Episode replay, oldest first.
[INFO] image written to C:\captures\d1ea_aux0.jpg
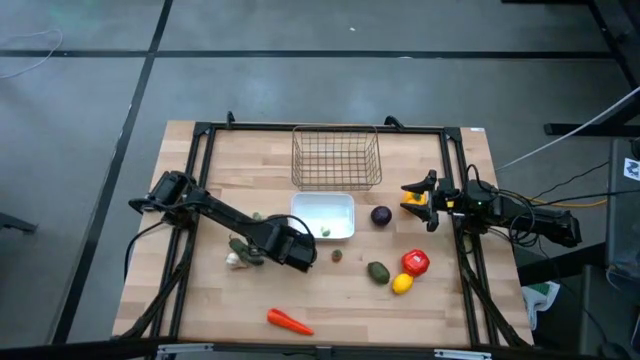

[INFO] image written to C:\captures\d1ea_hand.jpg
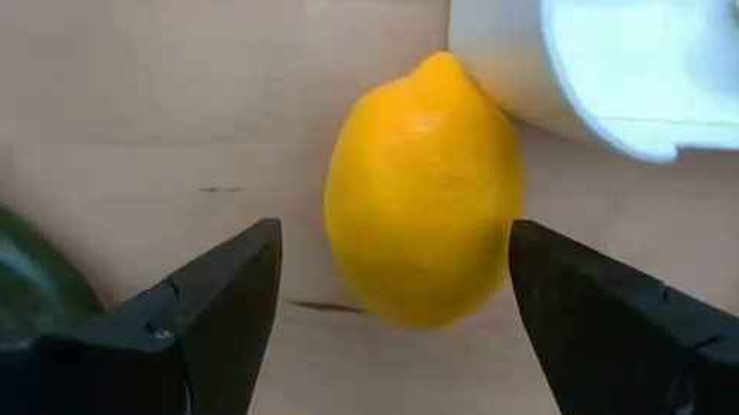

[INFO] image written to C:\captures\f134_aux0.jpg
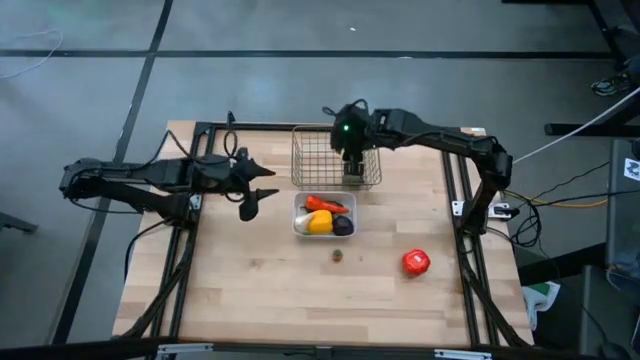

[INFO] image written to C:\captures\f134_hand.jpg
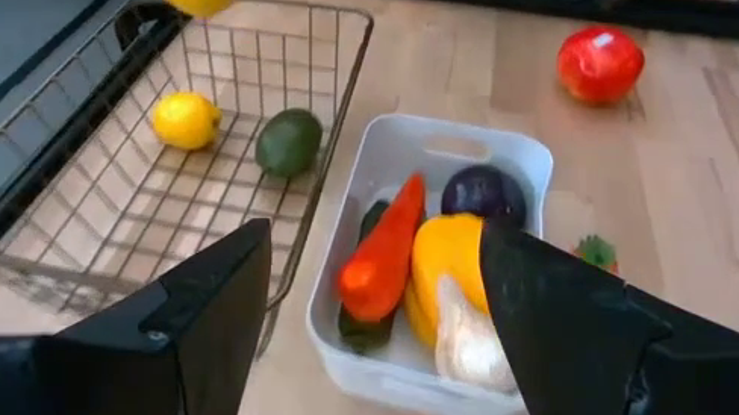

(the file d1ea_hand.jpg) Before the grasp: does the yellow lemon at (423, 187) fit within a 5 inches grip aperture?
Yes
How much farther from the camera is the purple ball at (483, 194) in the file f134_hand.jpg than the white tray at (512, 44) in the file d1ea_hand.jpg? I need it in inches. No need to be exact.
10
